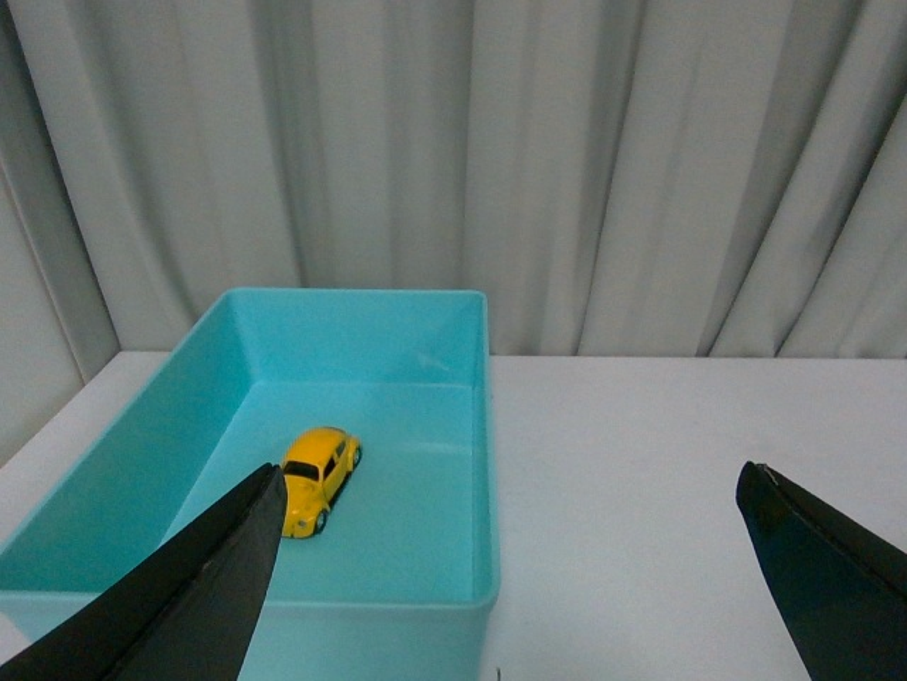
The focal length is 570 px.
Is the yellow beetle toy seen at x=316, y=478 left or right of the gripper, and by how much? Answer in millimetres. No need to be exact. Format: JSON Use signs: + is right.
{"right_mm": -105}
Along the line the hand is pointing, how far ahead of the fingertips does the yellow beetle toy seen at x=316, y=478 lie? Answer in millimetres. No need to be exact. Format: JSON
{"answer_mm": 223}
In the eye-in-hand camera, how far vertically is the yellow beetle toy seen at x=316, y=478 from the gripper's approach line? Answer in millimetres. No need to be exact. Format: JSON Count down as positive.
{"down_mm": 210}
